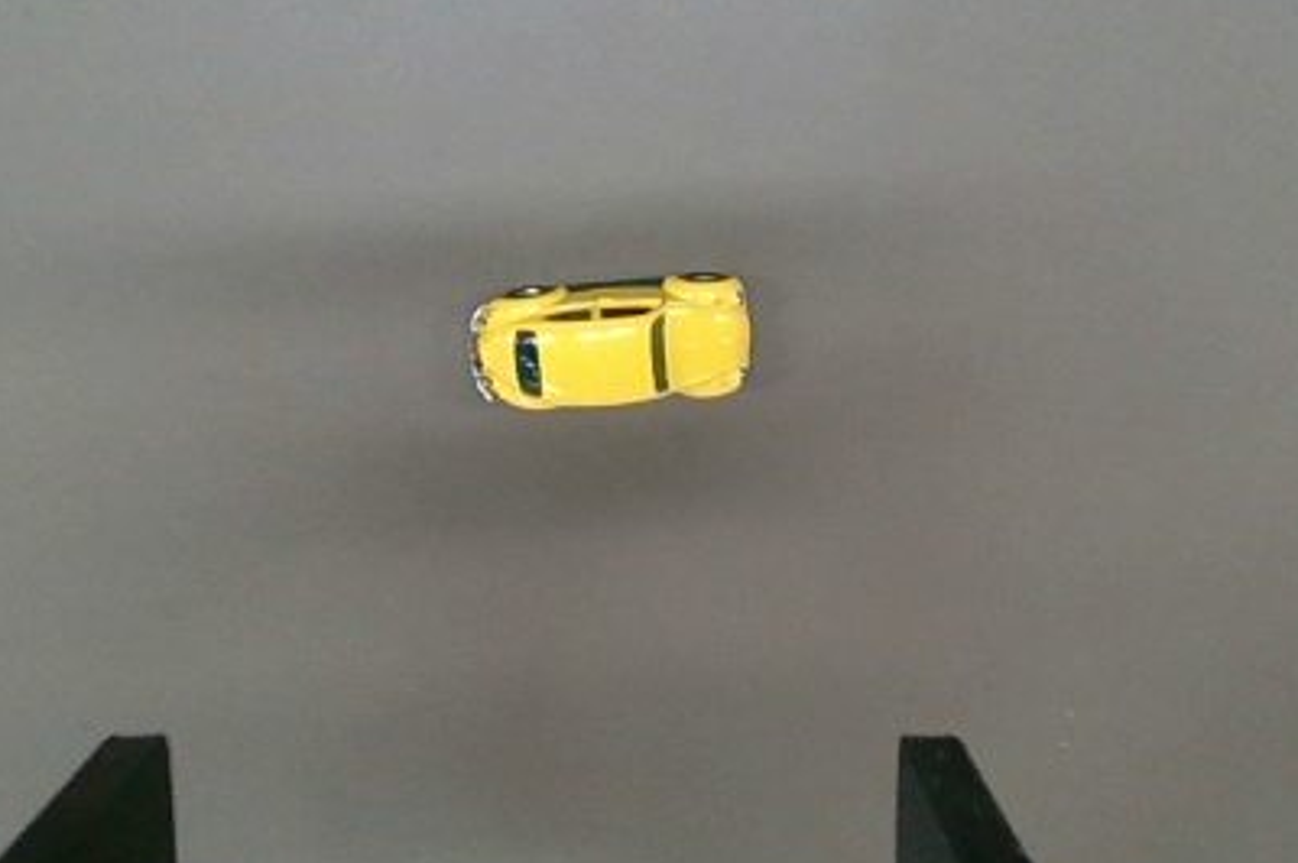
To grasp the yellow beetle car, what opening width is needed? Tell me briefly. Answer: roughly 0.047m
